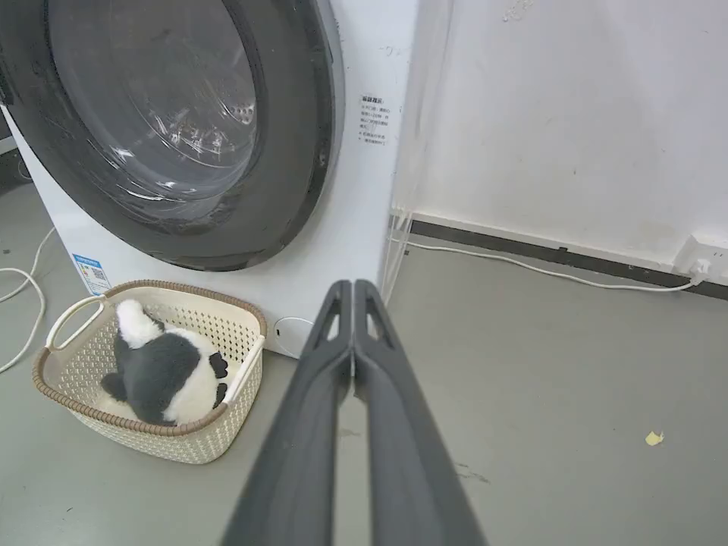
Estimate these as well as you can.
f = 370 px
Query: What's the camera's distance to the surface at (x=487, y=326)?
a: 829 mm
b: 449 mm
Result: a
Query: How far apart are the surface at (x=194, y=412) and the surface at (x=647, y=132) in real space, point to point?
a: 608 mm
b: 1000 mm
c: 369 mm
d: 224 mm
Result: b
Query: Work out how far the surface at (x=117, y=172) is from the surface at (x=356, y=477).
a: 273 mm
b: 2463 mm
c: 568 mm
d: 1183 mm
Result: c
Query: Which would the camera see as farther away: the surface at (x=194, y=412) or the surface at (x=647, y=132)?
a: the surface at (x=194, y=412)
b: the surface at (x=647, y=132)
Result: b
